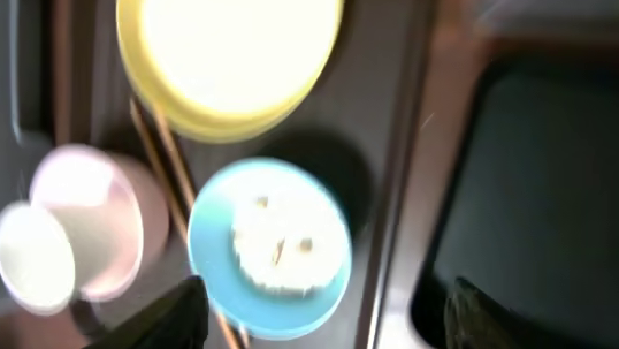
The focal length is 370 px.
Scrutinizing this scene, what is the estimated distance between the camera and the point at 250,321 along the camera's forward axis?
0.271 m

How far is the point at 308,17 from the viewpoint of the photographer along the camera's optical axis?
26.3 cm

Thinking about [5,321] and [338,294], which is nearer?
[338,294]

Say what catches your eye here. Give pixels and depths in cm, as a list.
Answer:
- small white cup (31,253): 26.5 cm
- pale pink bowl (116,213): 29.5 cm

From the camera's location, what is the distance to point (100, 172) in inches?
11.41

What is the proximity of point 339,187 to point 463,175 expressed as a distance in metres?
0.086

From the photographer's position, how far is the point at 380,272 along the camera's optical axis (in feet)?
0.901

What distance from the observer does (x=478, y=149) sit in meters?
0.242

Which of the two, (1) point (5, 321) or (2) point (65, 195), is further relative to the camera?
(1) point (5, 321)

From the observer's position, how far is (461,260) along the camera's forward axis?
0.836ft

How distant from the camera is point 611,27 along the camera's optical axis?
20.9 centimetres

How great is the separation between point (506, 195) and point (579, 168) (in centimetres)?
4.4

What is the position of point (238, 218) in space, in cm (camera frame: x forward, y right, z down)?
(29.5, -5.5, 3.4)

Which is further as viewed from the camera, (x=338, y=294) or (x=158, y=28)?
(x=158, y=28)

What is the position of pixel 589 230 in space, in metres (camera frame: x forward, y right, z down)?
(0.226, 0.176, 0.035)

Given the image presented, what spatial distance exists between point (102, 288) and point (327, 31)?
263 mm

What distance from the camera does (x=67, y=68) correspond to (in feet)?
1.140

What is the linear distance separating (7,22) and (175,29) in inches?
5.82
